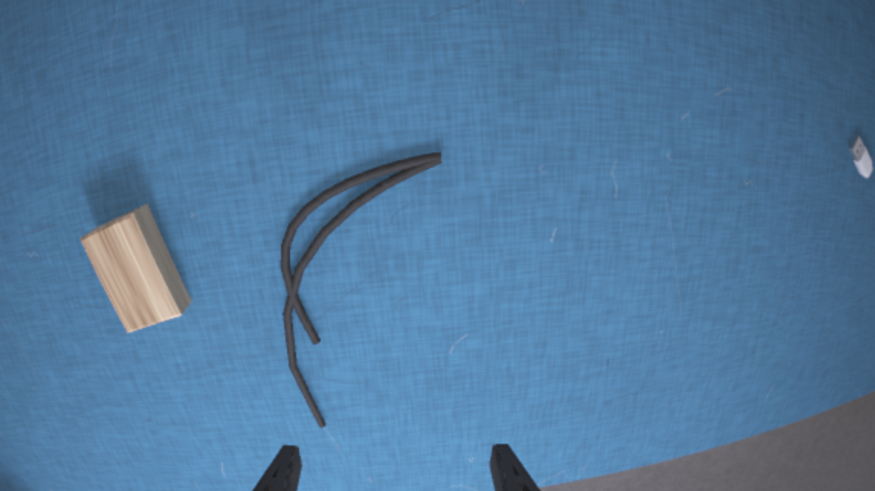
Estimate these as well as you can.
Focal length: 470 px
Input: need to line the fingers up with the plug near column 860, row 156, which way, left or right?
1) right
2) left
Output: 1)
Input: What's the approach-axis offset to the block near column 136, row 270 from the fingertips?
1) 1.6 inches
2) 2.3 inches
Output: 2)
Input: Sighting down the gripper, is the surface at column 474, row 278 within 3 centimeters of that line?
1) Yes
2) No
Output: 2)
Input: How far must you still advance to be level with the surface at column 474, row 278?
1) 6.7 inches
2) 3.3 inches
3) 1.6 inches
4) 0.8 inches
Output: 2)
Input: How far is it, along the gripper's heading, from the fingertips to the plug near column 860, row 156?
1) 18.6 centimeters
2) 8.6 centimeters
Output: 2)
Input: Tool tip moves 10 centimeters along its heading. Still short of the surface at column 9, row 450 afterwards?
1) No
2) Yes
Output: 1)
